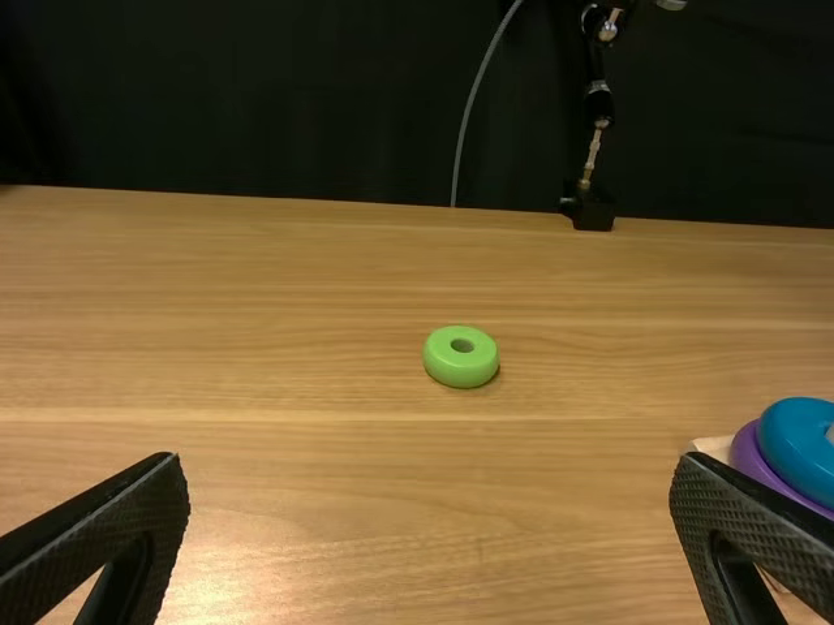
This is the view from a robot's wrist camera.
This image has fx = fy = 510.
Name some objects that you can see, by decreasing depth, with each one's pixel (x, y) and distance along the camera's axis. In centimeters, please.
green ring: [454, 356], 34.1 cm
purple ring: [746, 456], 26.2 cm
blue ring: [791, 434], 24.5 cm

